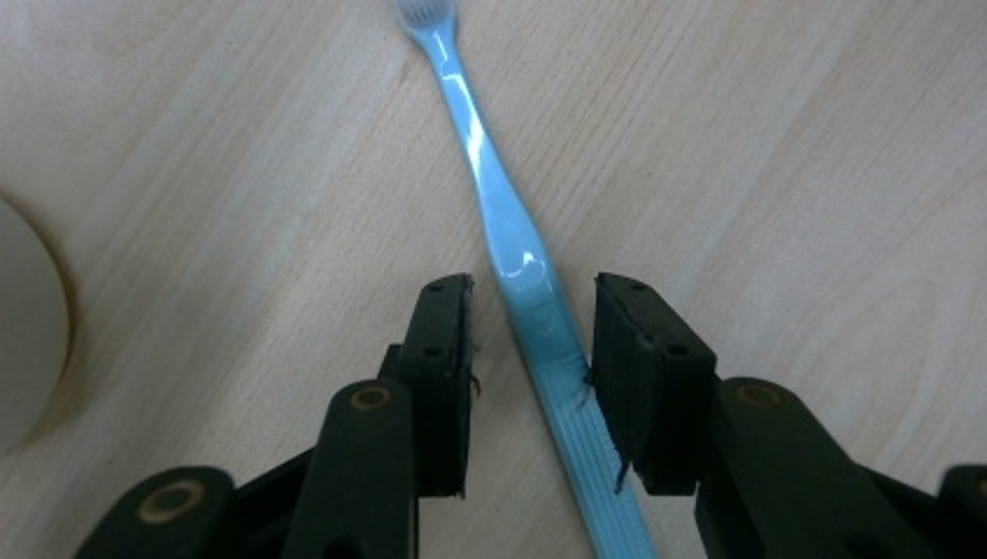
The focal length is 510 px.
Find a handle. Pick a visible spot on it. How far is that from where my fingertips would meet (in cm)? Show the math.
Where the fingertips would meet: pixel (536, 313), depth ≈ 11.4 cm
Handle: pixel (513, 234), depth ≈ 10.3 cm
Ahead = object depth - fingertip depth = 10.3 - 11.4 = -1.1 cm
Right of the fingertips ≈ -0.6 cm
Down from the fingertips ≈ -1.7 cm
Total distance = √(ahead² + right² + down²) = √((-1.1)² + (-0.6)² + (-1.7)²) = 2.1 cm
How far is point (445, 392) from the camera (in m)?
0.07
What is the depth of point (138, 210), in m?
0.11
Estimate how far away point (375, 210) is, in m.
0.11
